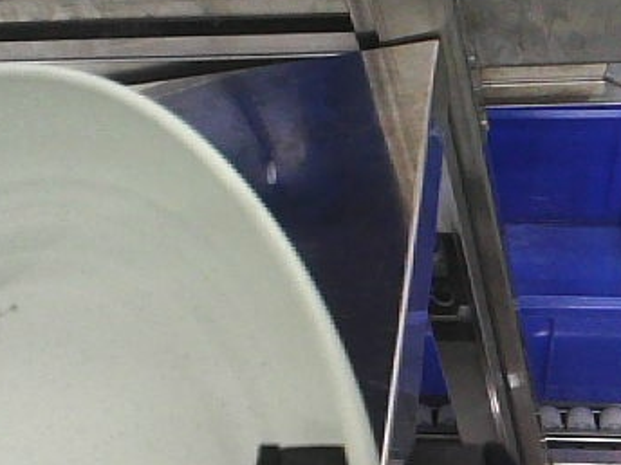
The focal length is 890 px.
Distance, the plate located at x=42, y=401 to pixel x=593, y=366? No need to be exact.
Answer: 85 centimetres
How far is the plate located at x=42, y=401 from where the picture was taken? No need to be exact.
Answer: 17 centimetres
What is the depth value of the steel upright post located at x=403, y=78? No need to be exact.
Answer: 52 centimetres
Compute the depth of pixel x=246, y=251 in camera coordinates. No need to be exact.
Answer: 14 centimetres
